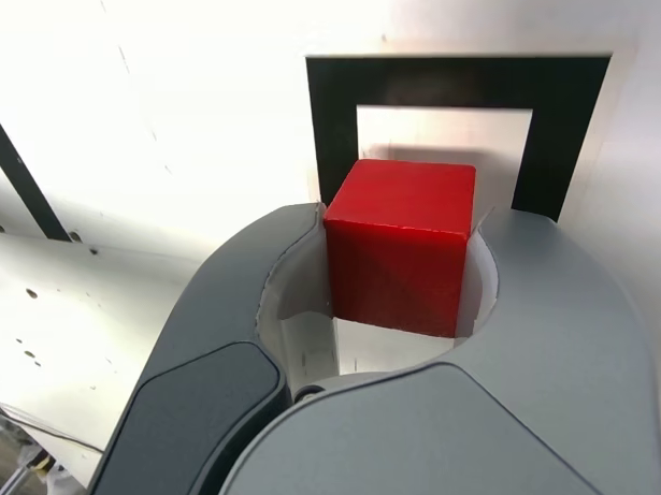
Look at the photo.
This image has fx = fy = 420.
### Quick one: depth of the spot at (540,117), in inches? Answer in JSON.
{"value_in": 6}

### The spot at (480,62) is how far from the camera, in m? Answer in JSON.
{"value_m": 0.14}

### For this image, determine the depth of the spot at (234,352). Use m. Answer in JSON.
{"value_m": 0.07}

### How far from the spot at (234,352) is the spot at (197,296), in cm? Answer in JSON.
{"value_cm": 2}

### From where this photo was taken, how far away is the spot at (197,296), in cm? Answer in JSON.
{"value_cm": 9}

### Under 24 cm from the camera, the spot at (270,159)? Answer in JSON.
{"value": true}

